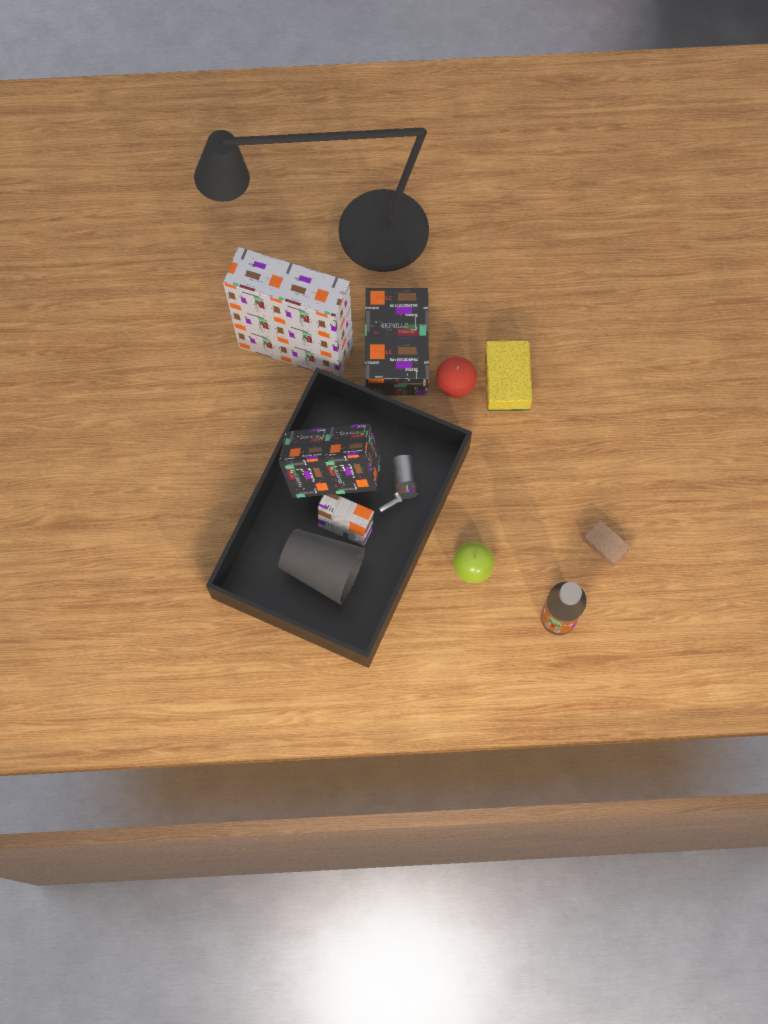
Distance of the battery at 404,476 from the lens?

7.0 ft

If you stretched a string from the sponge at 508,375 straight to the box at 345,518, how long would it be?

1.2 ft

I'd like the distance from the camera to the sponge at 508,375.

7.1 ft

